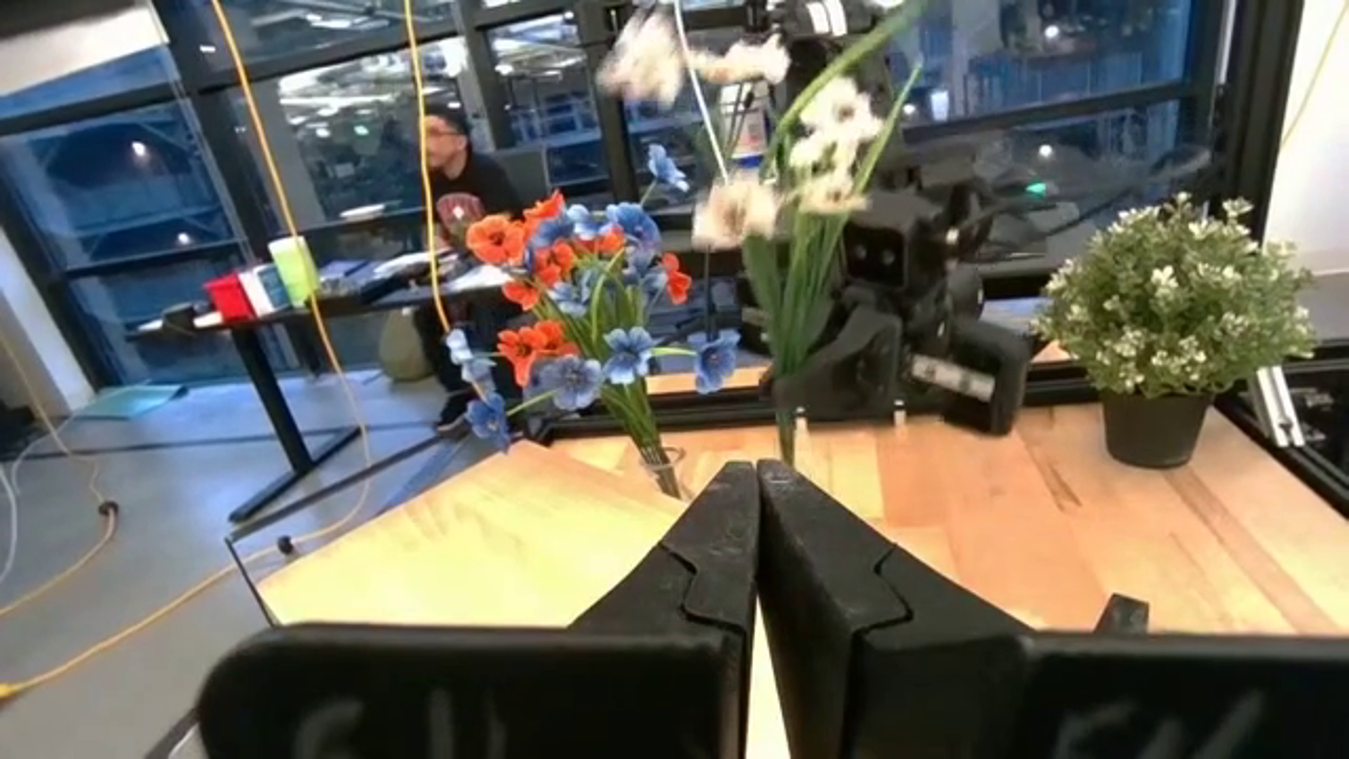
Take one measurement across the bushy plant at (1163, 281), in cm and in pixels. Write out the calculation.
True size ≈ 15.5 cm
Edge pixels: (1134, 211), (1210, 391)
Size in pixels = √((1210 - 1134)² + (391 - 211)²) = 195 px
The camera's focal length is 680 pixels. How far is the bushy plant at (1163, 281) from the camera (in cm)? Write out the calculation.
Depth = focal length · true size / size in pixels = 680 · 15.5 / 195 = 54.1 cm
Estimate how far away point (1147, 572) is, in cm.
49.2
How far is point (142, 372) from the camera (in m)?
3.839
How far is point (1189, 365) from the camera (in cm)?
50.3
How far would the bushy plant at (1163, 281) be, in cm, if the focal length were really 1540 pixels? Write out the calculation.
Depth = focal length · true size / size in pixels = 1540 · 15.5 / 195 = 122.4 cm
